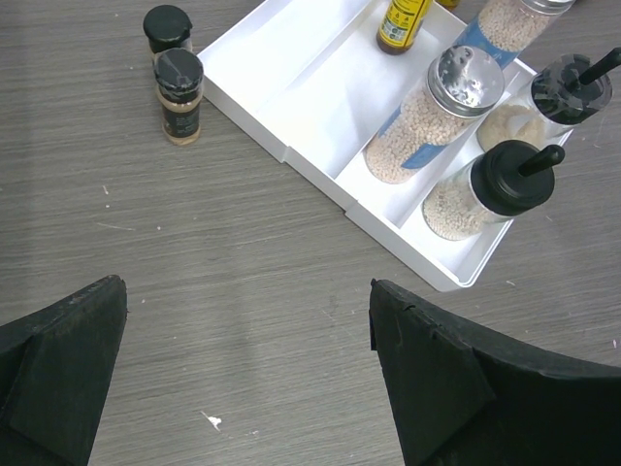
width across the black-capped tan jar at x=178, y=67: 4cm
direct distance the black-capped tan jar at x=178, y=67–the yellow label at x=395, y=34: 27cm
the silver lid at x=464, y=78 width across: 5cm
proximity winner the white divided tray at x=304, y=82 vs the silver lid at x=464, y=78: The silver lid
